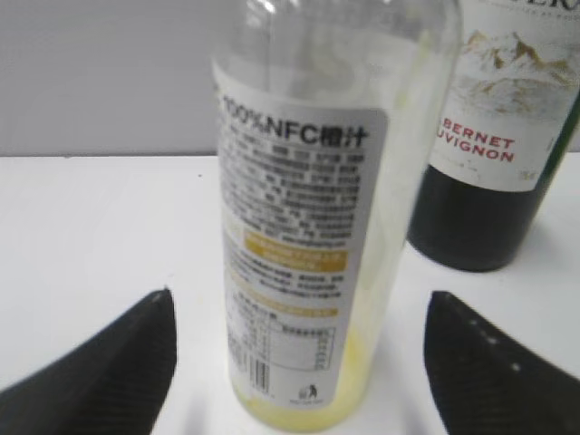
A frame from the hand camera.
depth at the point at (7, 303): 7.2 inches.
the point at (32, 343) vs the point at (554, 405) closest: The point at (554, 405).
the point at (108, 265) depth (from camera): 8.0 inches.
closer to viewer the point at (94, 243) vs the point at (236, 311): The point at (236, 311).
